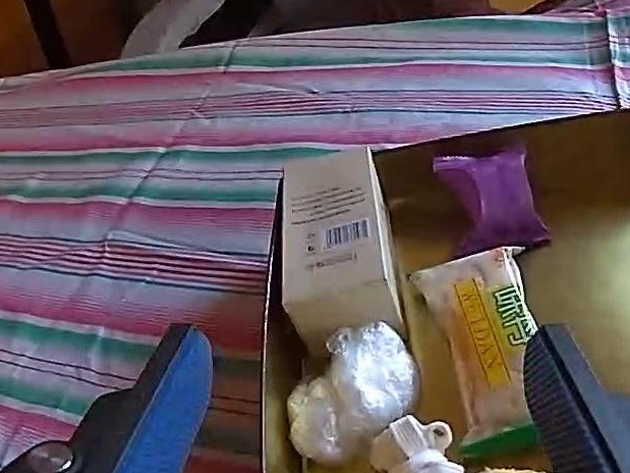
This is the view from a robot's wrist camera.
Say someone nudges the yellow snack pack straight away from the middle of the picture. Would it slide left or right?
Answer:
right
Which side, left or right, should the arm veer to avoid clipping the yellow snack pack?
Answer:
left
